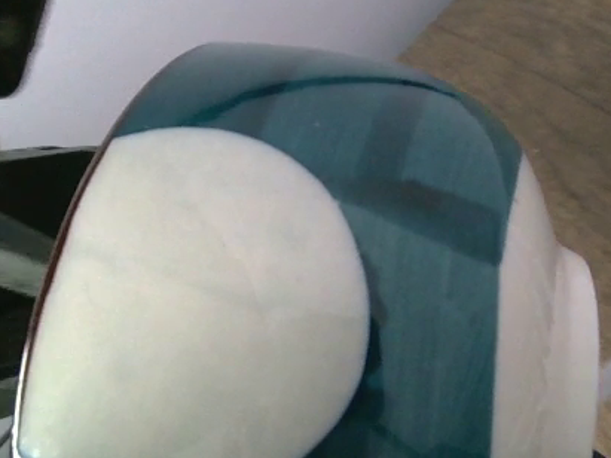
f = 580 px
### Which of these is closer to the viewer: point x=529, y=211 or point x=329, y=36?
A: point x=329, y=36
B: point x=529, y=211
B: point x=529, y=211

### Is it the case that point x=472, y=189 is closer to the camera than point x=376, y=9?
A: Yes
B: No
A: Yes

### Say the depth of point x=590, y=326.
A: 6.9 cm
B: 3.4 cm
C: 0.8 cm
D: 1.7 cm
A: 6.9 cm

### Which has more distance from the camera: point x=228, y=234 or point x=431, y=37?
A: point x=431, y=37
B: point x=228, y=234
A: point x=431, y=37

### Estimate the distance that separates point x=329, y=36 and point x=472, y=189.
A: 53.3 cm
B: 82.5 cm
A: 53.3 cm

